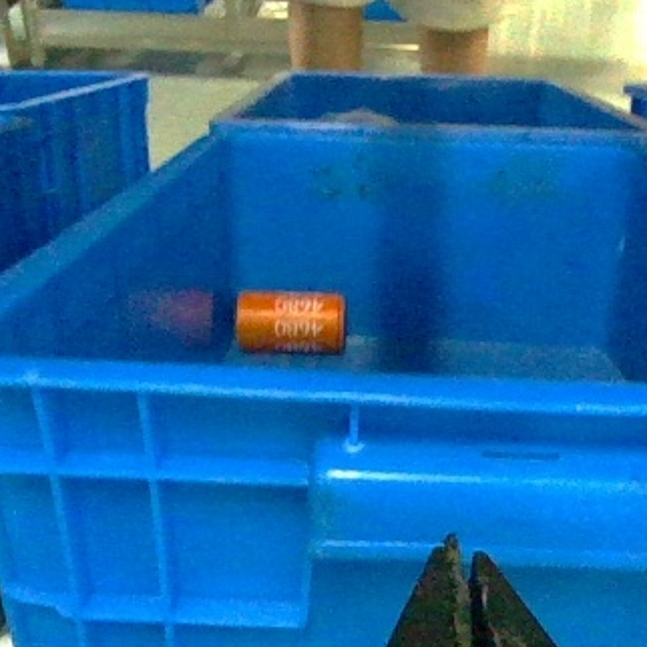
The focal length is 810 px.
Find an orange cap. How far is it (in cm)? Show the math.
Location: (304, 322)
Endpoints: (236, 322), (344, 322)
Span in the image = 344 - 236 = 108 px
Actual span ≈ 7.5 cm
Depth = focal length · actual span / span in the image = 810 · 7.5 / 108 = 56.2 cm
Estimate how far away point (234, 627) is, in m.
0.235
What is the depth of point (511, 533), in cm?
20.3
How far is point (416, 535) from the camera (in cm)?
20.4
